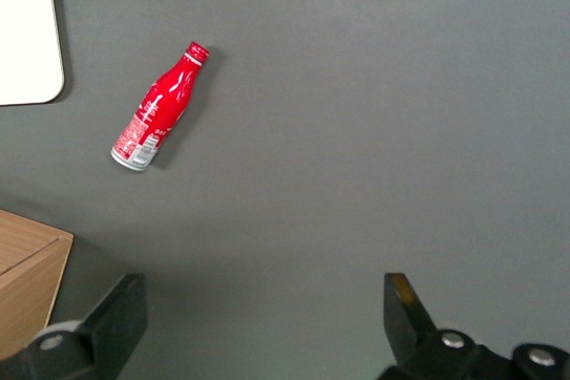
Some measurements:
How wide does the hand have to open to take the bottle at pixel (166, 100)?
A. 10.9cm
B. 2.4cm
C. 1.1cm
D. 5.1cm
D
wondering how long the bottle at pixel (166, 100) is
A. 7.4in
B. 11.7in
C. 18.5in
A
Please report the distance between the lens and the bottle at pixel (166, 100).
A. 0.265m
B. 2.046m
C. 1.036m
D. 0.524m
D
